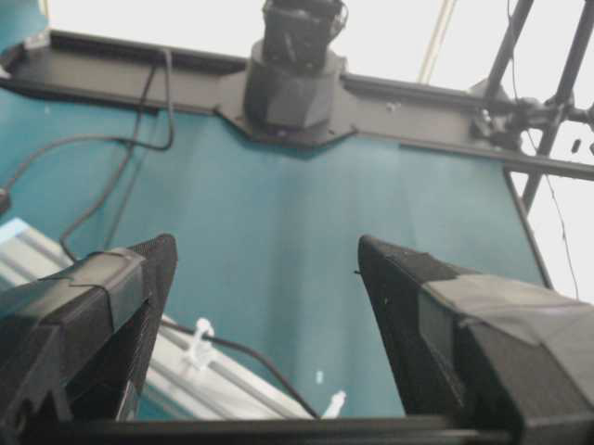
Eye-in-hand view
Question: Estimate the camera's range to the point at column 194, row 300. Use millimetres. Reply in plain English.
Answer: Around 577 mm.

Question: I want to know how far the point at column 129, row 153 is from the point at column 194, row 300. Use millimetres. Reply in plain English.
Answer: I'd say 260 mm.

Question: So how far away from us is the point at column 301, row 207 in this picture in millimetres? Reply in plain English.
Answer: Roughly 709 mm from the viewpoint.

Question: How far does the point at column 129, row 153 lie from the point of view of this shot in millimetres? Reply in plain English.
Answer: Estimated at 752 mm.

